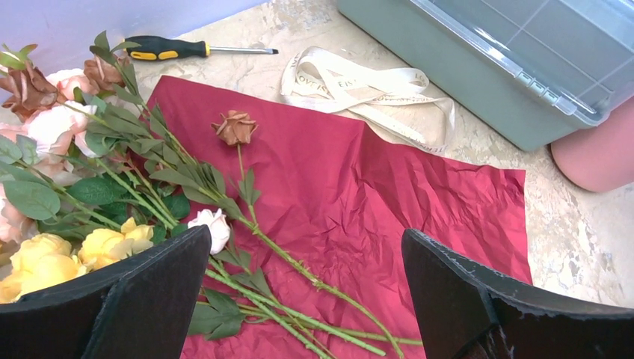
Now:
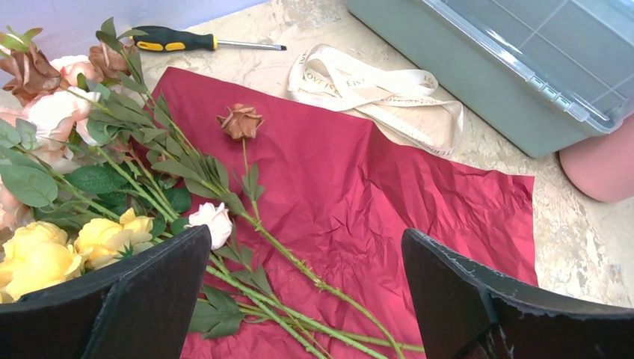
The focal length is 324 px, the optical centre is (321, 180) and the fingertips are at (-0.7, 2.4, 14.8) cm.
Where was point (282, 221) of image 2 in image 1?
[279, 224]
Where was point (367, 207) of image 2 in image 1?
[361, 206]
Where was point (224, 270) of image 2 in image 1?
[224, 273]
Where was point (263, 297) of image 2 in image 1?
[263, 298]
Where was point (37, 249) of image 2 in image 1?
[43, 261]
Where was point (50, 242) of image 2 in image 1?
[55, 254]
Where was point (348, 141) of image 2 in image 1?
[341, 143]
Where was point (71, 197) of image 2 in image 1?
[73, 209]
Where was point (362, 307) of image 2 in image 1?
[359, 304]
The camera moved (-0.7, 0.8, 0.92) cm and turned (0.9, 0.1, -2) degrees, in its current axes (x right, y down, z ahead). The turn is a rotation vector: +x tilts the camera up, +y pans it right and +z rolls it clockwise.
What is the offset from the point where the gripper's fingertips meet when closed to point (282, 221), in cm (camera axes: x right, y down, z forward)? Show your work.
Same point in image 1: (279, 224)
Lens distortion: small
Without the rotation = (279, 224) rotated by (-0.9, -0.1, 2) degrees = (277, 228)
Parallax in y = 228 − 221 = 7 px, too small to triangulate
Depth by eye ≈ 36.3 cm
Right of the camera = (x − centre x) × depth / focal length = (282 − 321) × 36.3 / 324 = -4.4 cm
Down from the camera = (y − centre y) × depth / focal length = (221 − 180) × 36.3 / 324 = 4.6 cm
From the fingertips = (right, down, depth) − fingertips = (-4.4, 4.6, 36.3) − (-0.7, 2.4, 14.8) = (-3.7, 2.2, 21.5) cm
Would the fingertips close on that exact spot? no
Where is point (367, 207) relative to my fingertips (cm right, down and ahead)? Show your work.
Same point in image 1: (361, 206)
Lens distortion: small
Without the rotation = (361, 206) rotated by (-0.9, -0.1, 2) degrees = (359, 212)
Parallax in x = 359 − 367 = -8 px, too small to triangulate
Depth by eye ≈ 38.3 cm
Right of the camera = (x − centre x) × depth / focal length = (367 − 321) × 38.3 / 324 = 5.4 cm
Down from the camera = (y − centre y) × depth / focal length = (207 − 180) × 38.3 / 324 = 3.2 cm
From the fingertips = (right, down, depth) − fingertips = (5.4, 3.2, 38.3) − (-0.7, 2.4, 14.8) = (6.1, 0.8, 23.5) cm
Would the fingertips close on that exact spot? no
